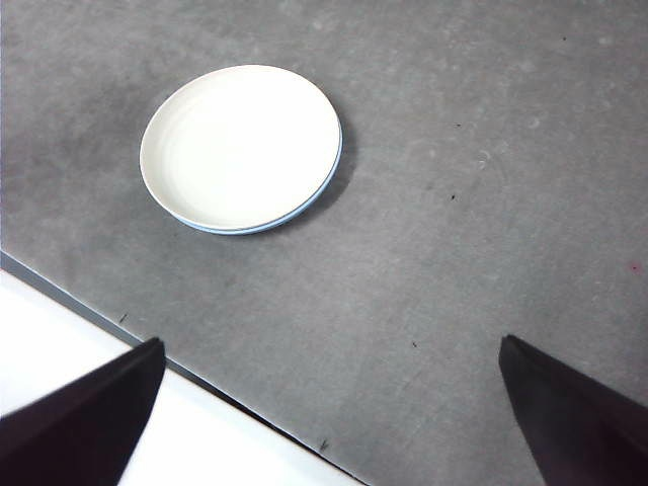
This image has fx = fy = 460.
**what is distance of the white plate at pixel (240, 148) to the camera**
48.8 cm

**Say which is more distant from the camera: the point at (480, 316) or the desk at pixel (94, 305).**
The desk at pixel (94, 305)

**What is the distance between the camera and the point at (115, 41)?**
61.9 cm

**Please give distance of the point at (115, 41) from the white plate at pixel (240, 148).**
29.0 cm

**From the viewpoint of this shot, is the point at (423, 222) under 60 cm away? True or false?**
True

